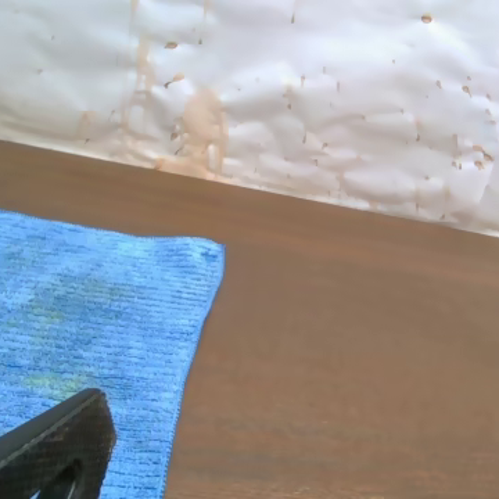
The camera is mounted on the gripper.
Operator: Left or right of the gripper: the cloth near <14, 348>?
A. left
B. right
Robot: A
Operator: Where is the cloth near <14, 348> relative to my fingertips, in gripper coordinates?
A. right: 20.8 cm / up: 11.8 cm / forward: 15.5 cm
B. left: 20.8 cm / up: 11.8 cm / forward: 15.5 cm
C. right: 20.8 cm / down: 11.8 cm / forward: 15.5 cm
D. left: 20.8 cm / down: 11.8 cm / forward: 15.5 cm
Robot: D
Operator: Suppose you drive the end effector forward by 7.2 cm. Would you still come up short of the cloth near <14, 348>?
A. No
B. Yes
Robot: B
